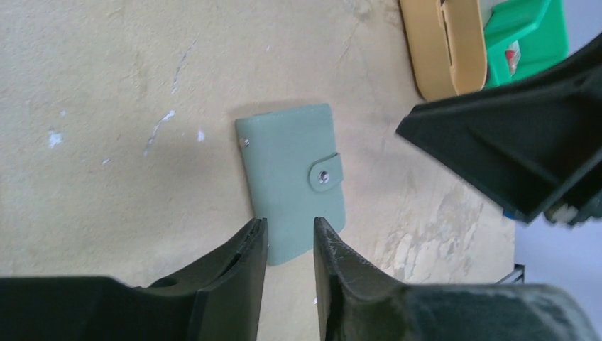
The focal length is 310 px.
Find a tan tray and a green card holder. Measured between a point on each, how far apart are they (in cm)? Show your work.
Tan tray: at (458, 63), depth: about 38.3 cm
Green card holder: at (291, 158), depth: about 21.3 cm
Offset across the image: about 24.1 cm
Depth offset = 38.3 - 21.3 = 17.0 cm
Total distance = sqrt(offset across the image^2 + depth offset^2) = sqrt(24.1^2 + 17.0^2) = 29.5 cm
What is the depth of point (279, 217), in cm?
20.9
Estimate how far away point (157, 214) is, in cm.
17.4
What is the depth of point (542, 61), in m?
0.49
